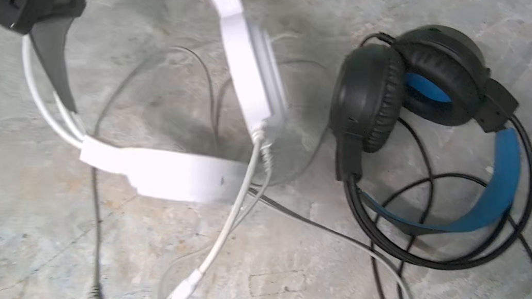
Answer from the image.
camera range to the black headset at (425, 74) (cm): 32.9
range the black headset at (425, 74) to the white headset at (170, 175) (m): 0.248
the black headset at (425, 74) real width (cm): 18.6
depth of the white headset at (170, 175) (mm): 240
